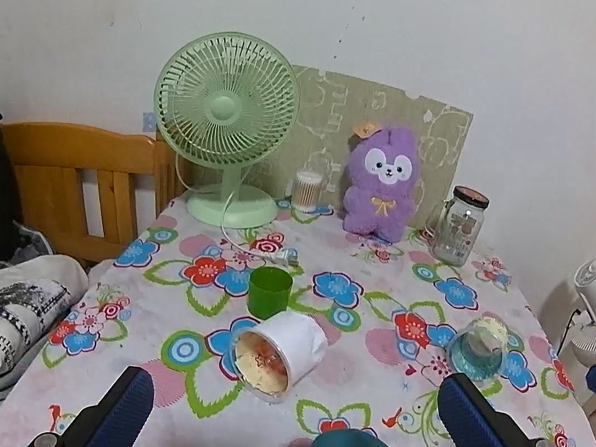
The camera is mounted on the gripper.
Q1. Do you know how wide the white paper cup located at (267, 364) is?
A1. Around 65 mm

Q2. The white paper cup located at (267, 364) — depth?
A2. Around 351 mm

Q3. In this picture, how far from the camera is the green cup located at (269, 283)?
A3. Around 432 mm

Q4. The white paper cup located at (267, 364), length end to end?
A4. Around 94 mm

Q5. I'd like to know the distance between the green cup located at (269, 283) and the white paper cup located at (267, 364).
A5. Around 115 mm

